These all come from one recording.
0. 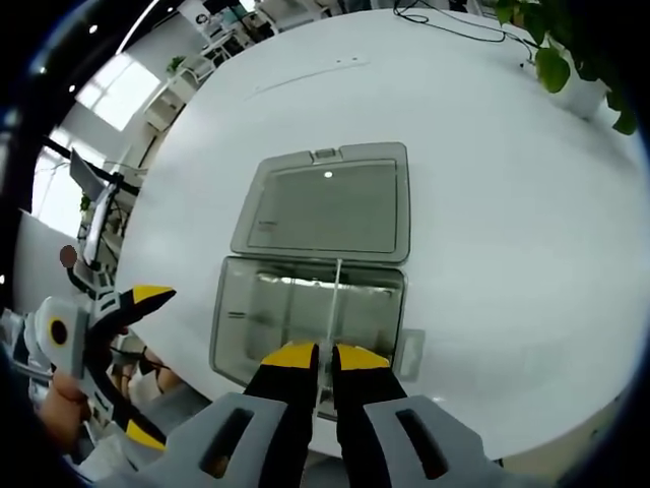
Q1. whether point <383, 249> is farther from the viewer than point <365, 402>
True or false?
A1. true

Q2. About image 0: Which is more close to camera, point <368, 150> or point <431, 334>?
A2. point <431, 334>

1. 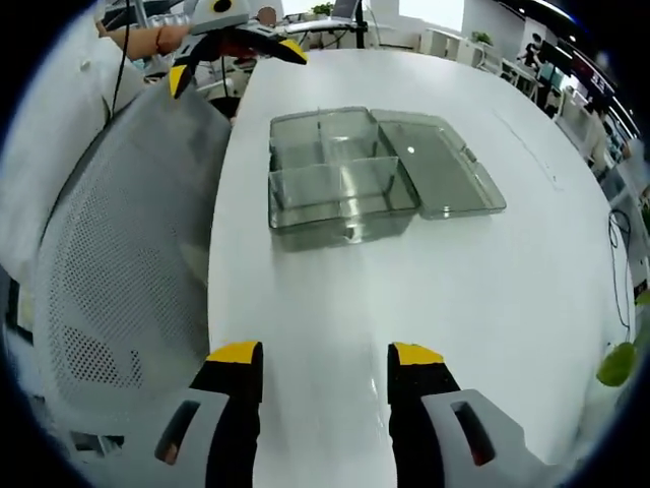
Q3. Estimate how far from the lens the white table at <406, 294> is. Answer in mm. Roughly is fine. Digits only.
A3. 168

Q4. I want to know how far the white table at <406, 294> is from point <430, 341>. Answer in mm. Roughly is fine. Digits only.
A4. 45

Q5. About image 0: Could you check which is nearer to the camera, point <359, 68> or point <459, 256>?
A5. point <459, 256>

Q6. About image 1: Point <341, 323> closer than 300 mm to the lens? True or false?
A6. true

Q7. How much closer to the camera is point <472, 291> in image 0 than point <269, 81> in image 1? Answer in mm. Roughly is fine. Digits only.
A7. 241

